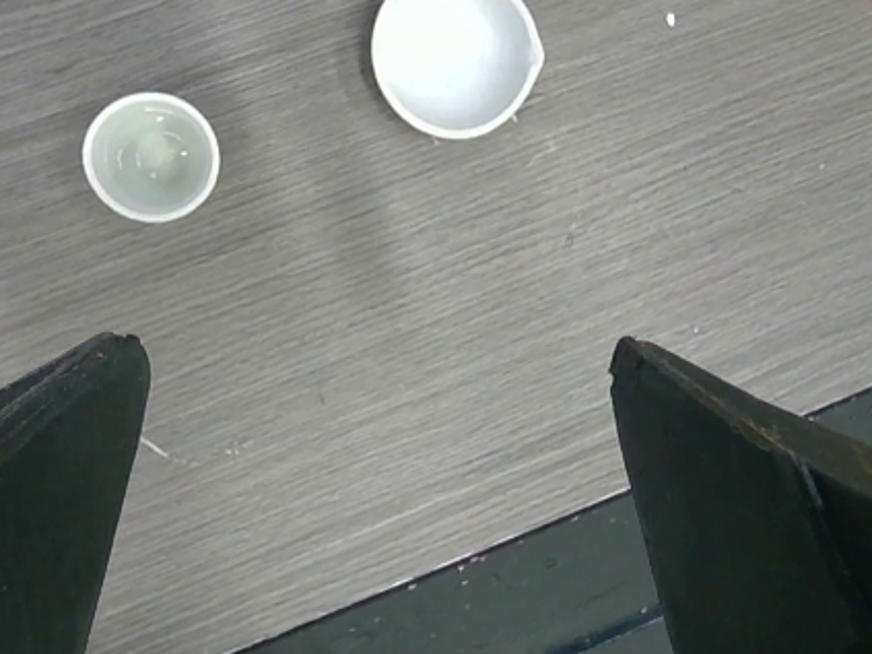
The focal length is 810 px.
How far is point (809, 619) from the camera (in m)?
0.082
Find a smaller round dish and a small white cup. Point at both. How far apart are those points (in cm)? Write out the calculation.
Smaller round dish: at (456, 40), depth ≈ 31.8 cm
Small white cup: at (149, 147), depth ≈ 29.4 cm
Offset in the image plane ≈ 12.2 cm
Depth offset = 31.8 - 29.4 = 2.4 cm
Straight-line distance = √(offset in the image plane² + depth offset²) = √(12.2² + 2.4²) = 12.4 cm
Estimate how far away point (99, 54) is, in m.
0.308
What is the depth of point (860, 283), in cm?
36.9
